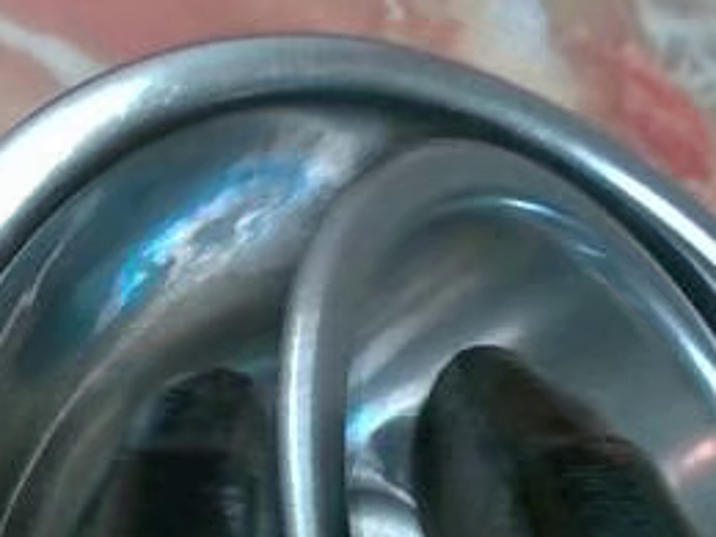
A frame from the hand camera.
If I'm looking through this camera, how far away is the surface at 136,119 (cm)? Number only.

12.5

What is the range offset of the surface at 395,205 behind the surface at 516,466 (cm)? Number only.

5.7

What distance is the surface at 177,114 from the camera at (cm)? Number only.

12.9

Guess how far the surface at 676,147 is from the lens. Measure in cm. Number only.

28.9

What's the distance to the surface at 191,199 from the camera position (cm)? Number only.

13.4

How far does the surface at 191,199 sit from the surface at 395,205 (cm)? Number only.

2.4

